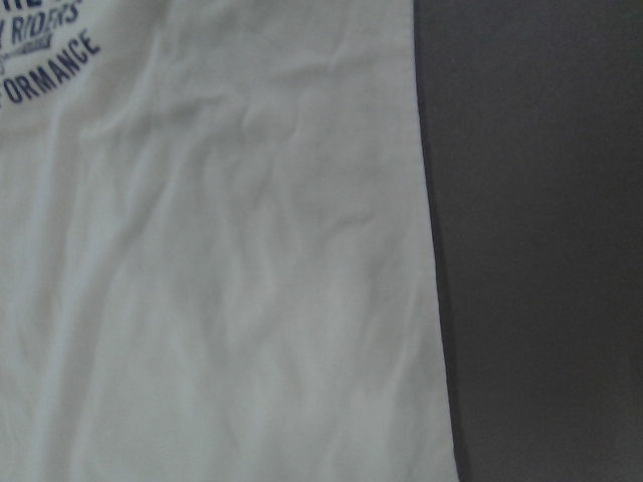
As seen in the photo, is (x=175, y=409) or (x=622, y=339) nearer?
(x=622, y=339)

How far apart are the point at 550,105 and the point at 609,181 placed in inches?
1.29

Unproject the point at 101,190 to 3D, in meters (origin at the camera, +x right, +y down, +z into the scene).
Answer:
(-0.096, -0.021, 0.201)

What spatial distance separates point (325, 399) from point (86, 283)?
0.384 feet

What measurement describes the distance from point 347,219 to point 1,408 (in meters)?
0.194

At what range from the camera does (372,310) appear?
0.589 ft

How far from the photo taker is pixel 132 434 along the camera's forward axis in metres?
0.210

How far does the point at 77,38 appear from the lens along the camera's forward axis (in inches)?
7.69

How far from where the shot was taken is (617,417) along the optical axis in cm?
16.5

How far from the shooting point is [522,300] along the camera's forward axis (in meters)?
0.168

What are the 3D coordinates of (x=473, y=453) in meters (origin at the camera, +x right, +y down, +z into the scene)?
(0.058, 0.082, 0.178)

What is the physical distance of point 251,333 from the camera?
0.629 feet

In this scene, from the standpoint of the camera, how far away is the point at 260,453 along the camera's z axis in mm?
196

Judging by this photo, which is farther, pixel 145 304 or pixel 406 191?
pixel 145 304

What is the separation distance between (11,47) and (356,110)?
157 mm

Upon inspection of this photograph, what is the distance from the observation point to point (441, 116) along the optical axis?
16.9 cm

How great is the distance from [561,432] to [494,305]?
52 millimetres

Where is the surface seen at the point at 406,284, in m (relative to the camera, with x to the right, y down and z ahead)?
(0.032, 0.017, 0.176)

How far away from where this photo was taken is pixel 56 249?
0.209 metres

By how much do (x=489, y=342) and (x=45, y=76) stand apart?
0.214m

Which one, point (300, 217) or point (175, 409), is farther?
point (175, 409)
